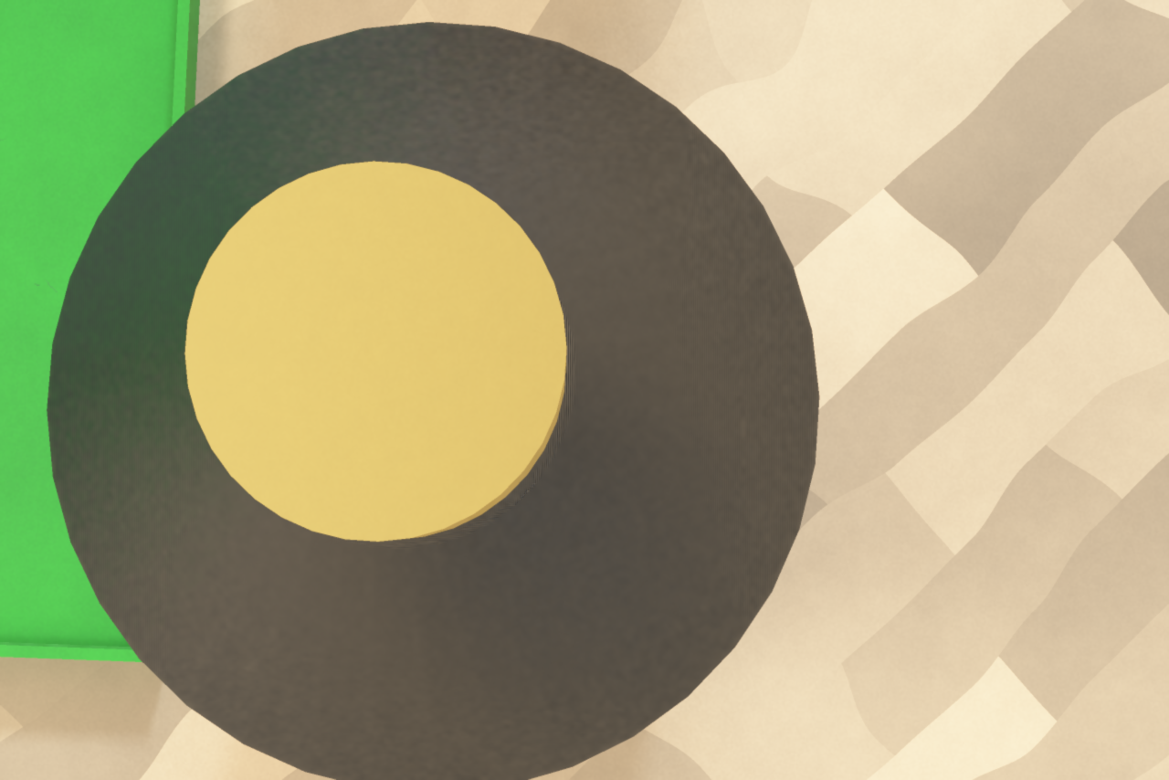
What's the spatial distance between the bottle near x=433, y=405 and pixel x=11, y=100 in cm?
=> They're about 33.8 centimeters apart.
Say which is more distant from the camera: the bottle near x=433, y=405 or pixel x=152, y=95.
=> That would be pixel x=152, y=95.
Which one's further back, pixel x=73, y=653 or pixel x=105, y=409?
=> Looks like pixel x=73, y=653.
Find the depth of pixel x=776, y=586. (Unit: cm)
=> Maybe 48.4 centimeters.
